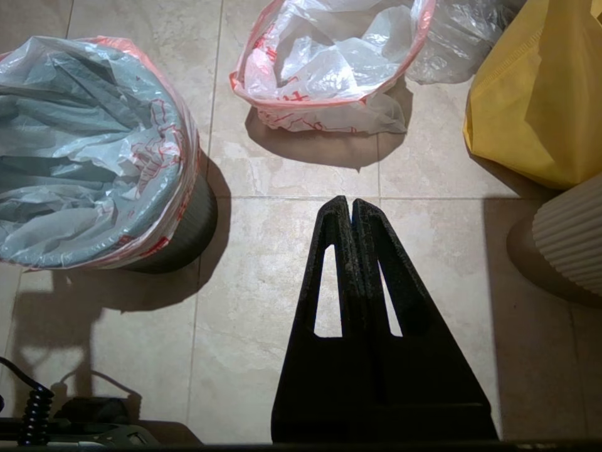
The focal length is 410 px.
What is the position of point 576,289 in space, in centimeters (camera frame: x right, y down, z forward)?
(40.8, 9.4, 57.5)

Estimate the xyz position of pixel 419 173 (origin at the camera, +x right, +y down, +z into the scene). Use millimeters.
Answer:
(210, -92, 704)

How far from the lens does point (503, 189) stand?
69.0cm

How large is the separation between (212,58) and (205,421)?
634 mm

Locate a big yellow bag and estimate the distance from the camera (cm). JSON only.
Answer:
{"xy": [549, 106], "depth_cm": 54.3}

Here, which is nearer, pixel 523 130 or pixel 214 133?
pixel 523 130

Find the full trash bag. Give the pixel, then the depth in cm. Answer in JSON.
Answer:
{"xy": [324, 69], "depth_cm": 54.6}

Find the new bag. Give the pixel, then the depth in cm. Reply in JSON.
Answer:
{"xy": [61, 150], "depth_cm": 56.5}

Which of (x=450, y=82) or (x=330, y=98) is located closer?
(x=330, y=98)

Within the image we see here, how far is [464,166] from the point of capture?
0.70 m

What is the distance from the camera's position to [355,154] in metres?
0.72

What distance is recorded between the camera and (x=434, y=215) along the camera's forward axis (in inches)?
27.04

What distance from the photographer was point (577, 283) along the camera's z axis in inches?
21.85

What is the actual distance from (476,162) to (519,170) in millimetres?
82

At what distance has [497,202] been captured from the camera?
0.69 m

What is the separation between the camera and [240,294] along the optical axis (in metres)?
0.67

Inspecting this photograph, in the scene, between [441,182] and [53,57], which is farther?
[441,182]

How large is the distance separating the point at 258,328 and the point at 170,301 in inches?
6.06

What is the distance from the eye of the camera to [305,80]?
0.55 m

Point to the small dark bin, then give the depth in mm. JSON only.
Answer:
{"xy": [195, 220], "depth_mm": 611}

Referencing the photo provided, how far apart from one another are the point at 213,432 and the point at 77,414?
0.632ft
